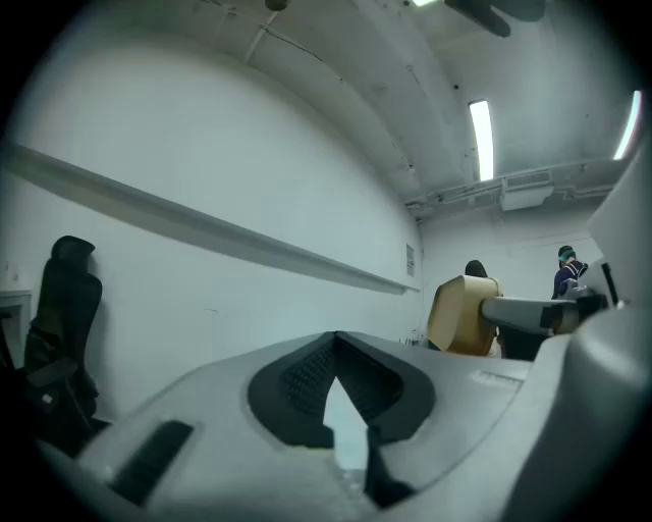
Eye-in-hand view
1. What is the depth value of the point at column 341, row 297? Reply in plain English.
The depth is 1.52 m.
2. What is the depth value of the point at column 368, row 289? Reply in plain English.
The depth is 1.84 m.
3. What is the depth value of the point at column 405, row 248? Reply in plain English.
The depth is 2.42 m.
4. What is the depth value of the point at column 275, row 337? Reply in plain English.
The depth is 1.02 m.
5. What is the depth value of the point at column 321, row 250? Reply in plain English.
The depth is 1.22 m.
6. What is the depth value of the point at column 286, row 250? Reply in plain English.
The depth is 1.20 m.
